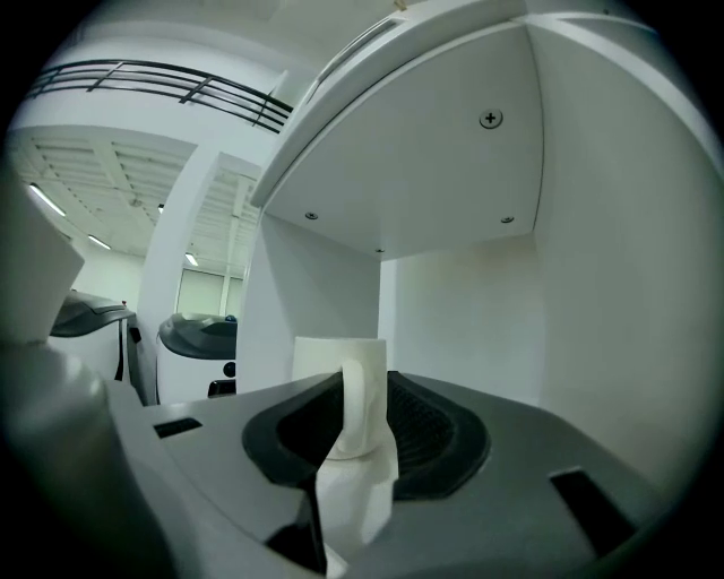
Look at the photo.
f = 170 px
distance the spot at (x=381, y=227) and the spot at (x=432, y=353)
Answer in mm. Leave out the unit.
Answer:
222
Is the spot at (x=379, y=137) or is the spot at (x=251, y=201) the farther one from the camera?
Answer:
spot at (x=251, y=201)
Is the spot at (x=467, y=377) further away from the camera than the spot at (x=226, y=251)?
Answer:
no
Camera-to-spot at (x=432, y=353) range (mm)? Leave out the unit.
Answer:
274
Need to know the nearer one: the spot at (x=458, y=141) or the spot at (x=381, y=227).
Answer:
spot at (x=458, y=141)
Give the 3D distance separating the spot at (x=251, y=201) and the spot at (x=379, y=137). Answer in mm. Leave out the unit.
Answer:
177
